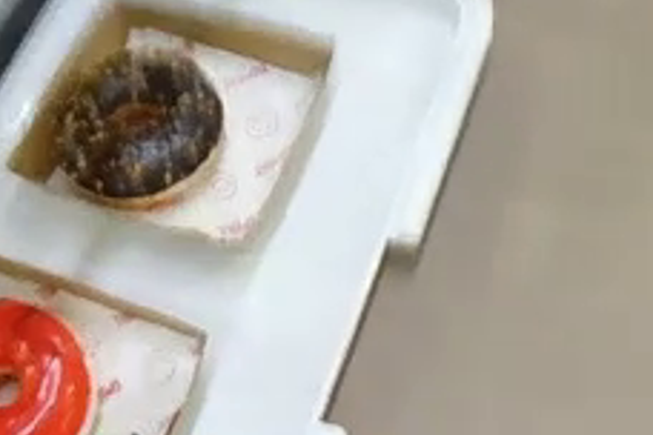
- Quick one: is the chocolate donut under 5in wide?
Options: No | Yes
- Yes
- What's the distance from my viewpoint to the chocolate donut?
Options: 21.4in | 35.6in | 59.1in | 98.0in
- 21.4in
